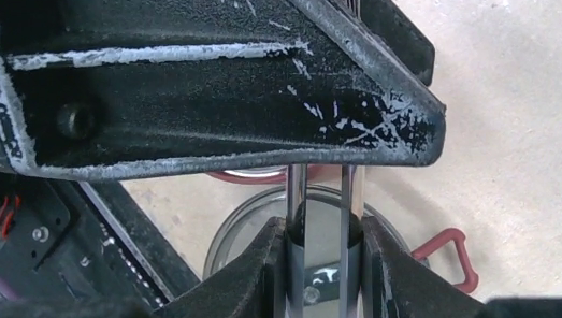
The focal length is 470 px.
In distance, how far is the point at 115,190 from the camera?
16.61 inches

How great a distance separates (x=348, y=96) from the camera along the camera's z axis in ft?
0.30

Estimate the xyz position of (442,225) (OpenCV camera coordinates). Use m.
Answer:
(0.106, 0.043, 0.297)

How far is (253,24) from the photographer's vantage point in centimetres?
9.2

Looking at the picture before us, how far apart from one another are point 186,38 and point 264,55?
1.6 cm

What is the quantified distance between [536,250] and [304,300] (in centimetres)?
21.0

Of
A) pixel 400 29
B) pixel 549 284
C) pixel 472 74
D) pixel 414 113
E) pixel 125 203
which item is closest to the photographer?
pixel 414 113

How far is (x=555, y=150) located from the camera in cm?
26.9

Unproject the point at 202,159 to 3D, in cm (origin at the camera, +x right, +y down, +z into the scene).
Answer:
(-1.5, 0.0, 9.6)

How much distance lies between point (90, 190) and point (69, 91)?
0.36 metres

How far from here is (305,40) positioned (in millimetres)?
92

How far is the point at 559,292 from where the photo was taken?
0.26 meters

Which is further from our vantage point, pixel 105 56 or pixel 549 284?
pixel 549 284

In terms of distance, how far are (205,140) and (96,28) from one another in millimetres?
30

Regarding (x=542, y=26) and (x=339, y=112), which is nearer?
(x=339, y=112)

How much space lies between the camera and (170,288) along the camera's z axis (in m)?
0.39

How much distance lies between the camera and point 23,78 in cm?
9.3

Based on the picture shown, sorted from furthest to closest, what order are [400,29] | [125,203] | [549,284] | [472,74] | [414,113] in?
[125,203] > [472,74] > [549,284] > [400,29] > [414,113]

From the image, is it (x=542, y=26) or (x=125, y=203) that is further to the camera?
(x=125, y=203)

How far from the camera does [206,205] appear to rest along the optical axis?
38.0 cm

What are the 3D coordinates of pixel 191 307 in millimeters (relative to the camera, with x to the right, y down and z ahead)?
(-15, 25, 81)

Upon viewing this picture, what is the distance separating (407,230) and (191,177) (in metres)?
0.18

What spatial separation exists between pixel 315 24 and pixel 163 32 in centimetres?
3.0
